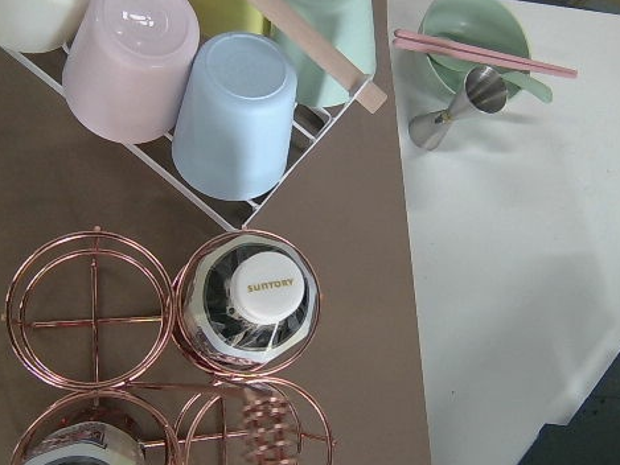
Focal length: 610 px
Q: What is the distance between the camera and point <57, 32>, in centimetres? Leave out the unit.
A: 36.2
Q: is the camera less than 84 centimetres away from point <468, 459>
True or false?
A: True.
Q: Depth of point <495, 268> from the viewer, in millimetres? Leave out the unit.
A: 674
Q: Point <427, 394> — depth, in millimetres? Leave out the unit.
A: 616
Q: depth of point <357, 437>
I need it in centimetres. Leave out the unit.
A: 48.1
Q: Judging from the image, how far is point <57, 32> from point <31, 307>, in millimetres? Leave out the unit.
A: 186
